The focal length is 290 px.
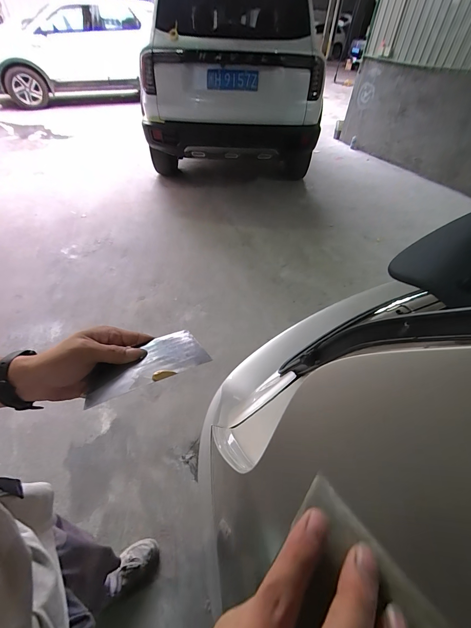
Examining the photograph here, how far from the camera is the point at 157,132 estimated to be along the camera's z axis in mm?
2171

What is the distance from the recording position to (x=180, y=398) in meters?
1.480

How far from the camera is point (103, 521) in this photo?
113.3cm

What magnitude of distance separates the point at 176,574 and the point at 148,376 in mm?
1147

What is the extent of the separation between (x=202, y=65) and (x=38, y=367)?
236.6 cm

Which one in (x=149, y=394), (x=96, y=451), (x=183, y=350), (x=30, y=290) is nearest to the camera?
(x=183, y=350)

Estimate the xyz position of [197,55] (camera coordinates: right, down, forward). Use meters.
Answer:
(-0.251, -1.697, 1.889)

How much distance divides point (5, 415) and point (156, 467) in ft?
2.370

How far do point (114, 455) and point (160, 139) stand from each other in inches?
85.41

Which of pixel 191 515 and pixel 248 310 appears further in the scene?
pixel 248 310

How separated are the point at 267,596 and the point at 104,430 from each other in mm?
1441

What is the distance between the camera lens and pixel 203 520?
1.159m

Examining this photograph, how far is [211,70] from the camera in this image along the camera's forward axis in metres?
2.104

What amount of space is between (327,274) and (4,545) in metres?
2.378

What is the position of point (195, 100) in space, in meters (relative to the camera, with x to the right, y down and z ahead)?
(-0.288, -1.527, 2.060)

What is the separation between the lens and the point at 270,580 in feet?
0.481

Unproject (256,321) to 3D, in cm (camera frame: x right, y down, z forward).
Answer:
(14.9, 5.6, 201.3)

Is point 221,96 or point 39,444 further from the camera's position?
point 221,96

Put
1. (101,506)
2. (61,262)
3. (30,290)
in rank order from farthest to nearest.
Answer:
(61,262) > (30,290) > (101,506)

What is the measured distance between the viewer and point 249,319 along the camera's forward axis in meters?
2.025

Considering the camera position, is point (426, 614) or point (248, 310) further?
point (248, 310)

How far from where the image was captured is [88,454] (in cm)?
128.8

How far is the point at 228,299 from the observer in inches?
82.94
